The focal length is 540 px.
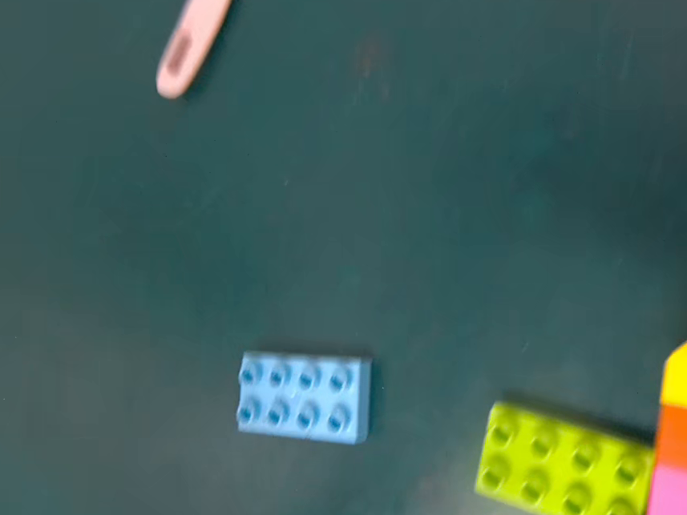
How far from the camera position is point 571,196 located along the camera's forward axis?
207 mm

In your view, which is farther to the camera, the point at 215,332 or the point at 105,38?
the point at 105,38

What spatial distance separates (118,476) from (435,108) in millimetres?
251

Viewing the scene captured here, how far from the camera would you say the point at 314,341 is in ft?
0.885

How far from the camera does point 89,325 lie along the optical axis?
1.181 feet

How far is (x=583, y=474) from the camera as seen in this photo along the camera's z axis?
0.586 ft

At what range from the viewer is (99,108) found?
1.249ft

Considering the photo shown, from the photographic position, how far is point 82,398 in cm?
35.5

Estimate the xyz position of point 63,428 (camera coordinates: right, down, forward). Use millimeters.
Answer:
(-152, 93, 360)

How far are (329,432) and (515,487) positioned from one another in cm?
8.8

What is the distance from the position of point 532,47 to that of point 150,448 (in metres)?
0.271

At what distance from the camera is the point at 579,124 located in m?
0.210

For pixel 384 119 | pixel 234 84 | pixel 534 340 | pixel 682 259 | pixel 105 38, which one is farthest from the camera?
pixel 105 38

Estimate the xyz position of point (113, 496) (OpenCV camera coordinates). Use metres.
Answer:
(-0.118, 0.123, 0.331)

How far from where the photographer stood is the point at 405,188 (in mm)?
253

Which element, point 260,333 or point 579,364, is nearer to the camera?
point 579,364

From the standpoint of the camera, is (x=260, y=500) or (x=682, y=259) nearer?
(x=682, y=259)

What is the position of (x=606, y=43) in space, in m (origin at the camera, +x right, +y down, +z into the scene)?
(0.108, -0.083, 0.208)

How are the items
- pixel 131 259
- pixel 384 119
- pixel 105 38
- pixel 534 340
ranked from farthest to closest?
pixel 105 38 > pixel 131 259 > pixel 384 119 > pixel 534 340

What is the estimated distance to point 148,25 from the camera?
36.7 cm

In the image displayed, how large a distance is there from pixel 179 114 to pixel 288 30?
0.261ft

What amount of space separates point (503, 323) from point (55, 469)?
28.0 centimetres

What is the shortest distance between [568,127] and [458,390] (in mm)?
114
